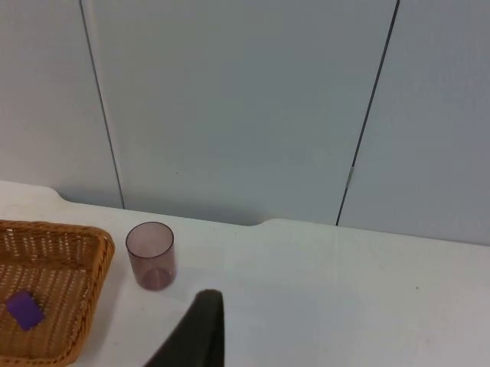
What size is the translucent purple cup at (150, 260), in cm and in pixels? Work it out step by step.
True size ≈ 10.0 cm
Endpoints: (148, 222), (153, 290)
Apparent size = √((153 − 148)² + (290 − 222)²) = 68 px
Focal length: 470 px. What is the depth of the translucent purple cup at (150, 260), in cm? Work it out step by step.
Distance = focal length × true size ÷ apparent size = 470 × 10.0 ÷ 68 = 69.1 cm
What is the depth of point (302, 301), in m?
0.726
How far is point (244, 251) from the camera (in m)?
0.795
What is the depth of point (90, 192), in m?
0.884
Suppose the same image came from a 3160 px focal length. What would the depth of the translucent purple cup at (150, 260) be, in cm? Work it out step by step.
Distance = focal length × true size ÷ apparent size = 3160 × 10.0 ÷ 68 = 464.7 cm
